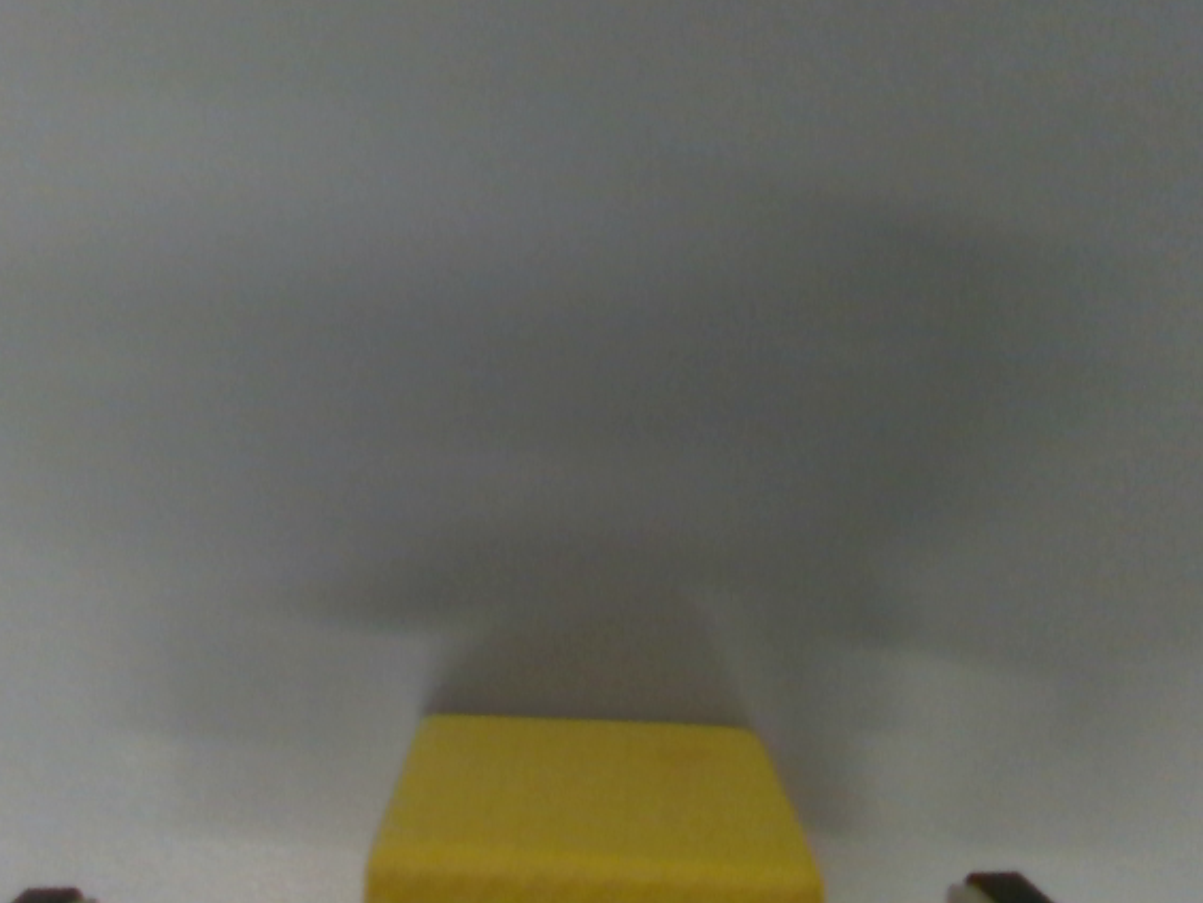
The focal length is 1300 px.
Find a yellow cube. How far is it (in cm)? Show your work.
Location: (529, 831)
Endpoints: (380, 831), (801, 831)
Apparent size = 801 - 380 = 421 px
Physical size ≈ 4.3 cm
Distance = focal length × physical size / apparent size = 1300 × 4.3 / 421 = 13.3 cm
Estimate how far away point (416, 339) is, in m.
0.161
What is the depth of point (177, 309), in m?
0.162
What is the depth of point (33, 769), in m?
0.169
